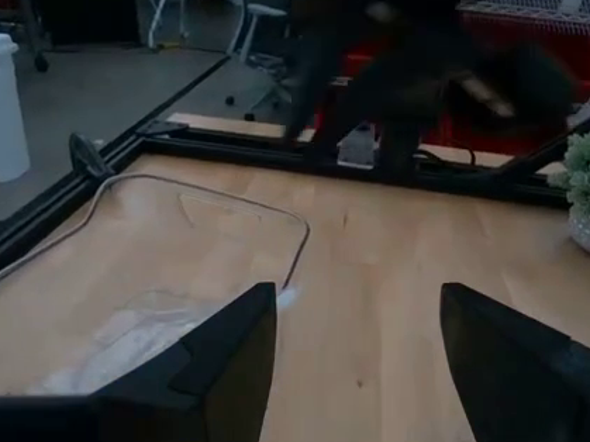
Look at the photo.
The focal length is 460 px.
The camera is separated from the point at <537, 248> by 0.52 m.
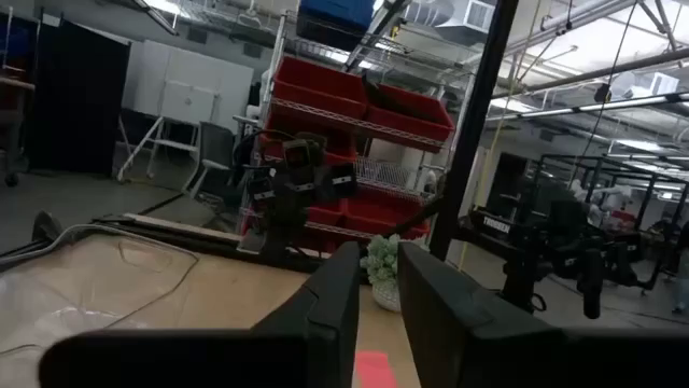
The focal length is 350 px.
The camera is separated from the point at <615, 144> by 5.02 m.
